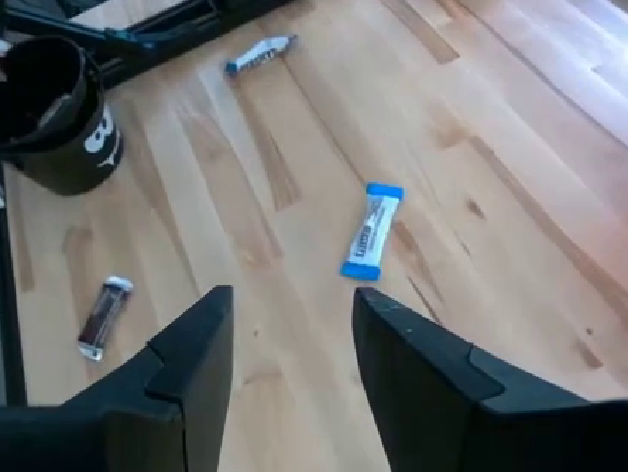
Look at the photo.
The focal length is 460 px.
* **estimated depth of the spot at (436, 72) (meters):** 0.509
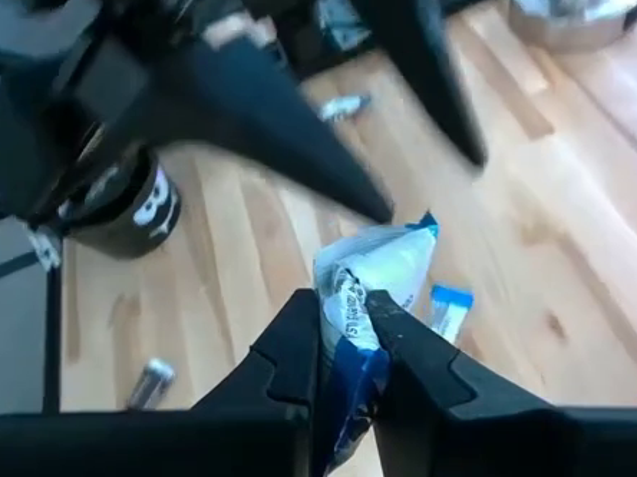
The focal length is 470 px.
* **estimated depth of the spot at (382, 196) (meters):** 0.134
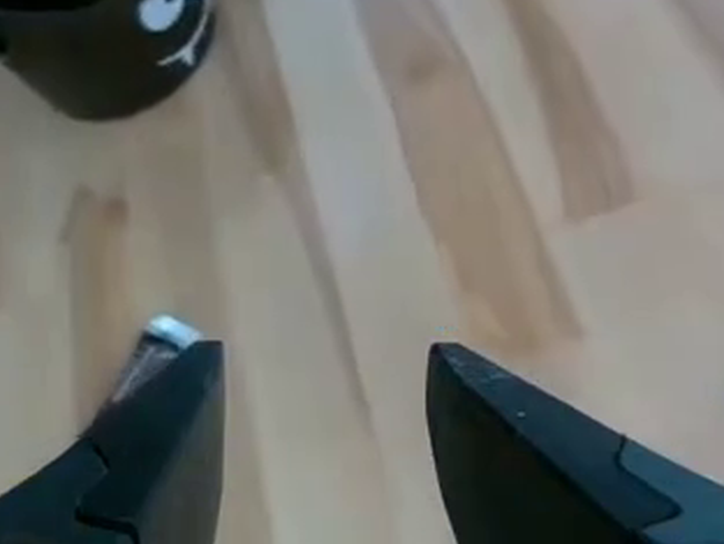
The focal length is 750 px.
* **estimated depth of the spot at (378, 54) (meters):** 0.377
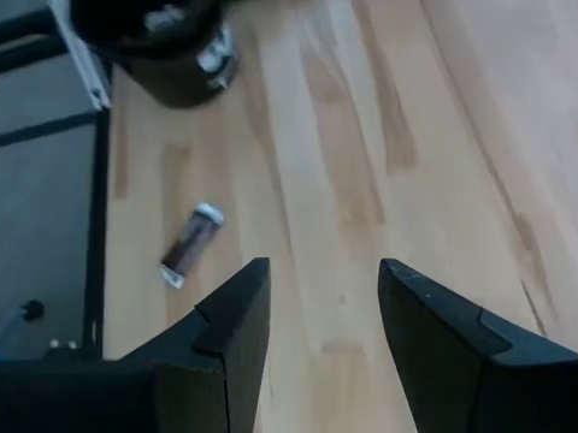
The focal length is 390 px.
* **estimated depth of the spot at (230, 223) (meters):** 0.377
